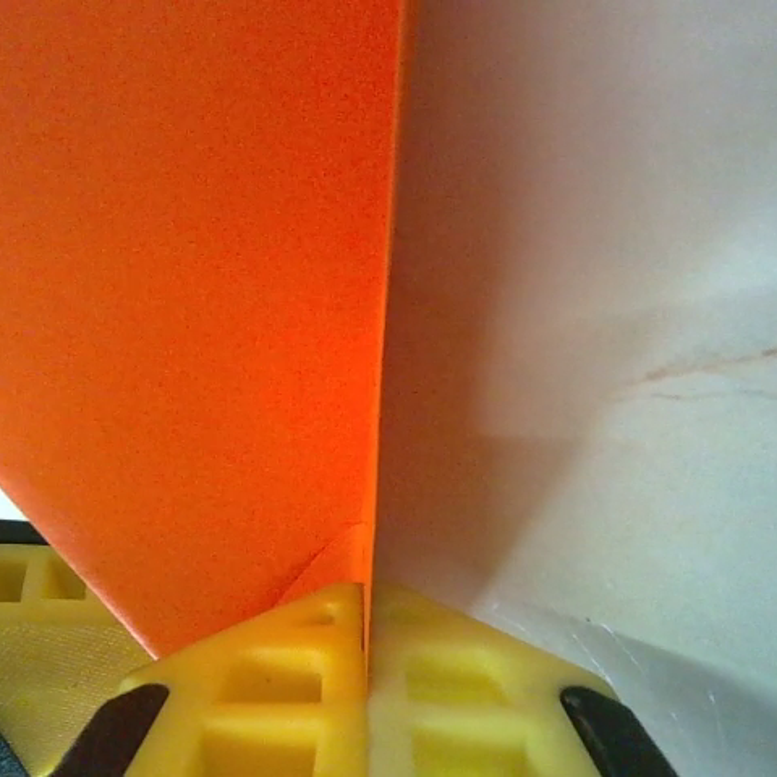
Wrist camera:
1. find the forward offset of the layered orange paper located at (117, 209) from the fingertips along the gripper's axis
18 millimeters
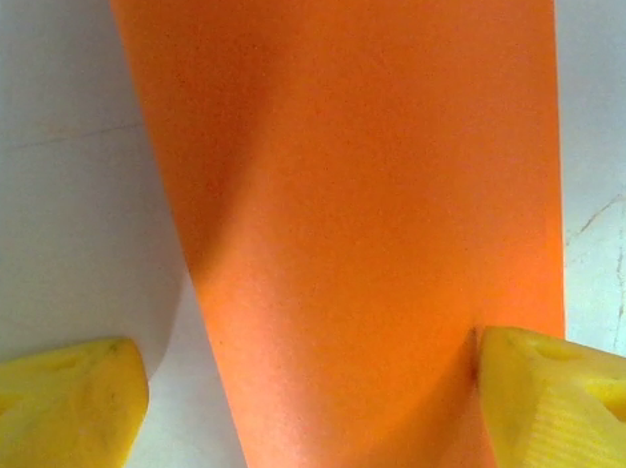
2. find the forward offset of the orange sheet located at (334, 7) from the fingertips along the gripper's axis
19 millimeters
